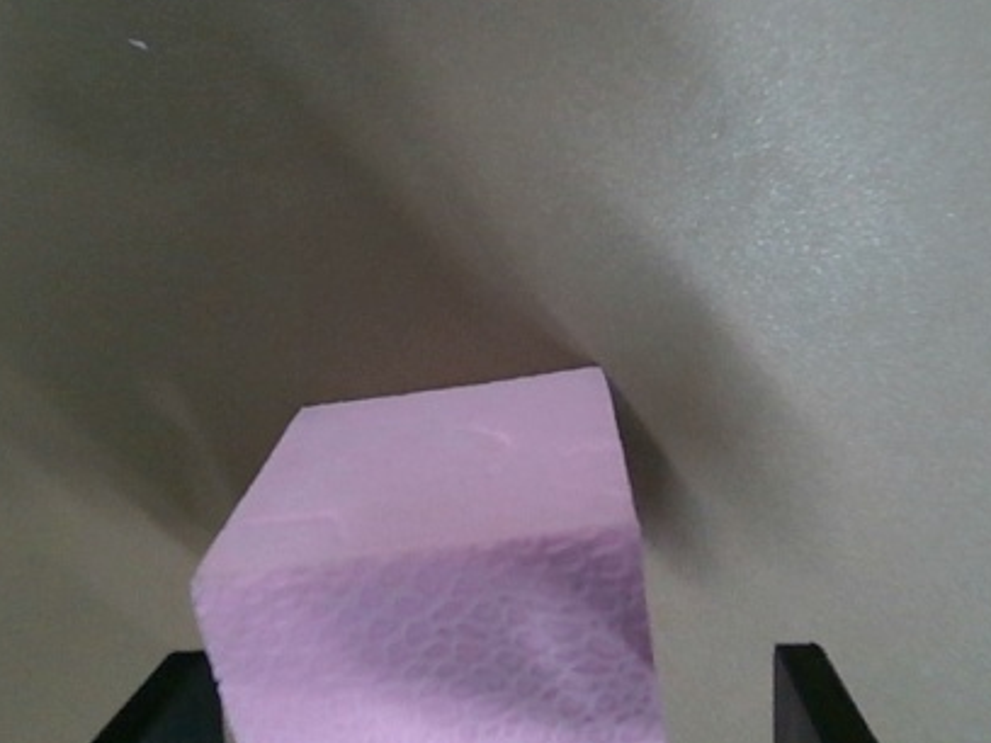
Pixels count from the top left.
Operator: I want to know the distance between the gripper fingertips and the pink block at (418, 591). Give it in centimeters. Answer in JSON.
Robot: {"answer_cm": 5.1}
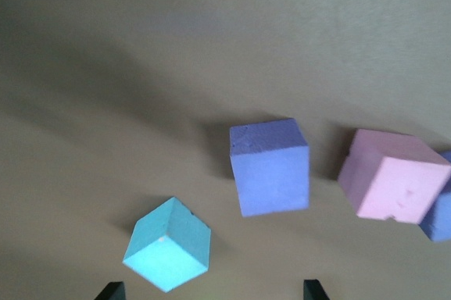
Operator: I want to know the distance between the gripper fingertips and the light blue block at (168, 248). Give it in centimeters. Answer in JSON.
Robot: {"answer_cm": 13.5}
